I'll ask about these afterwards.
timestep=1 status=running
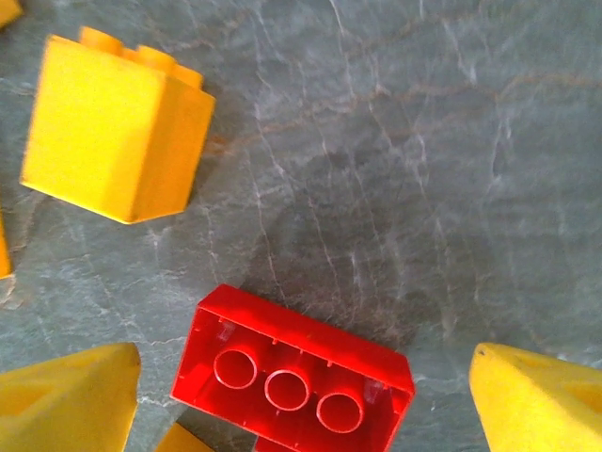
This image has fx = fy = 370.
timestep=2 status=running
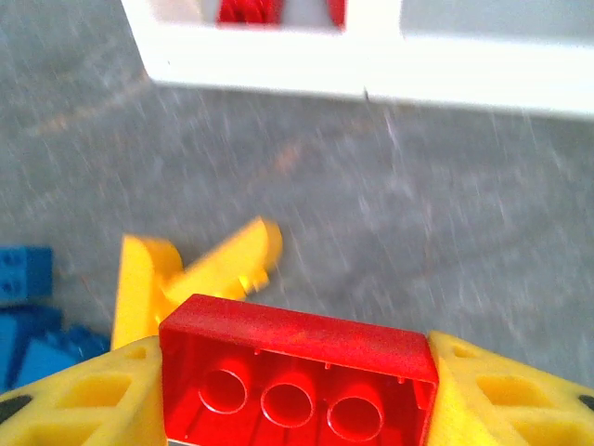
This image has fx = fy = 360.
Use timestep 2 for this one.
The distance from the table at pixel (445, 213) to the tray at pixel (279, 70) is 114 mm.
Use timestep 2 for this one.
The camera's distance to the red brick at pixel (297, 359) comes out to 84 mm.
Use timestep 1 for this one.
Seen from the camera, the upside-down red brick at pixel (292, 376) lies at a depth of 110 mm.
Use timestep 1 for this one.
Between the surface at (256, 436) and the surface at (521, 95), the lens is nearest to the surface at (521, 95).
